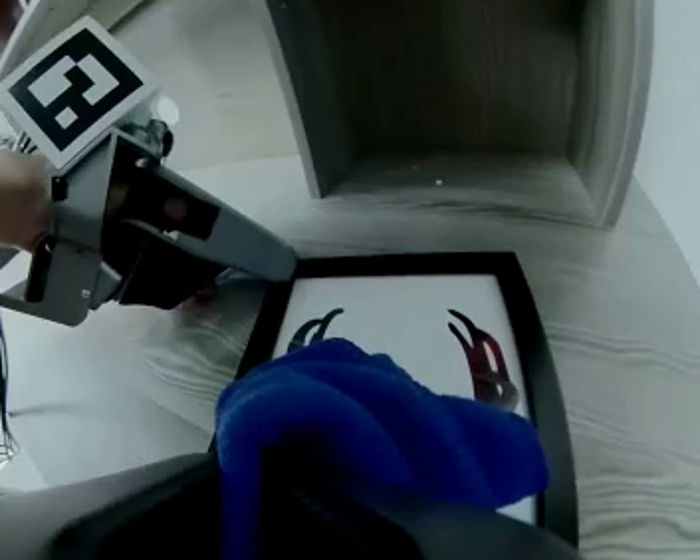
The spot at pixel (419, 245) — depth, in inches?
8.9in
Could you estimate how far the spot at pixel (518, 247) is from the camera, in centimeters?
21.3cm
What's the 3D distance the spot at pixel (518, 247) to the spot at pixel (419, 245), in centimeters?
7.0cm
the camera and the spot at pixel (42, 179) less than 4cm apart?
no
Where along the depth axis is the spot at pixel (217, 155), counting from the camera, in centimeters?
44.5cm
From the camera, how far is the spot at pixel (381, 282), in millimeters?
191mm
